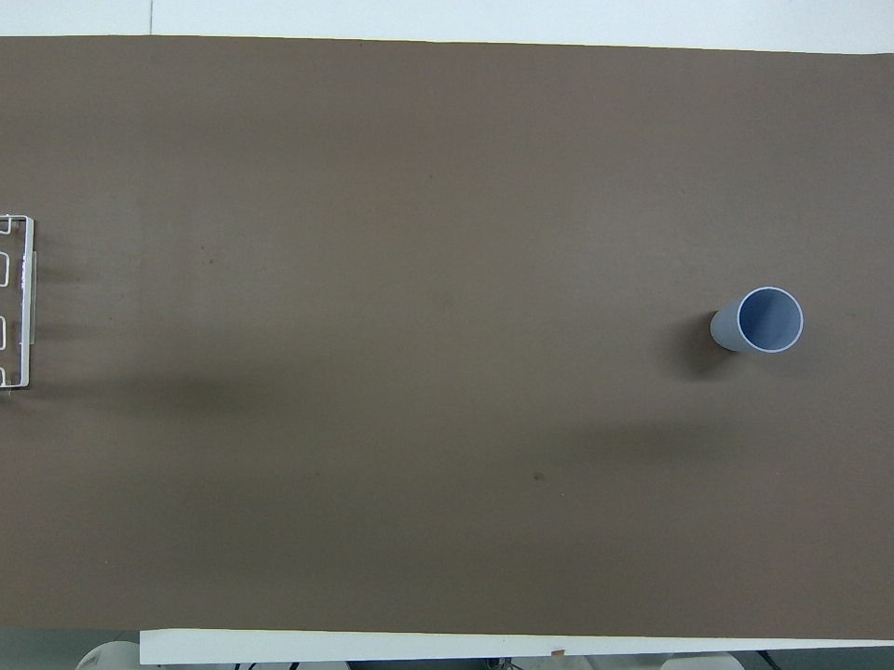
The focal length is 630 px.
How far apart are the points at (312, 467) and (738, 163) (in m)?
0.715
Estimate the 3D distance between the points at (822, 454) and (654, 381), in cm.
24.3
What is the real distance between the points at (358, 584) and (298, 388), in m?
0.266
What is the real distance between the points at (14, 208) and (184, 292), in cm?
25.9
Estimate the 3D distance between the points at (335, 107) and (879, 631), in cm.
99.6
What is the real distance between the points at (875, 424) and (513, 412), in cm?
48.2
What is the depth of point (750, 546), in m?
0.831
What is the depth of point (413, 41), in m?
0.887
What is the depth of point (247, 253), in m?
0.858
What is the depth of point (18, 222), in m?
0.852
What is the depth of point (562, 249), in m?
0.864
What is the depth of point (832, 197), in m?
0.877
